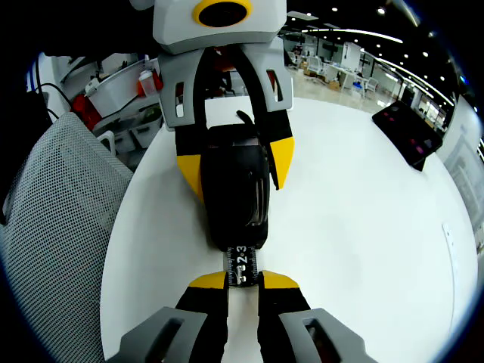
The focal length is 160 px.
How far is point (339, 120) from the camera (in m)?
0.29
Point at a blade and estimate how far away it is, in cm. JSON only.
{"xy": [242, 262], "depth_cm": 11.9}
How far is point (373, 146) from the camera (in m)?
0.24
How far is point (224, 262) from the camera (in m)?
0.13
